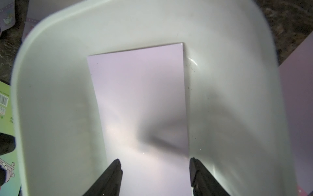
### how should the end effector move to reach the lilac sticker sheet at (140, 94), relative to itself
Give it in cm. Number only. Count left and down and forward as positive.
(1.6, -4.2, 4.1)

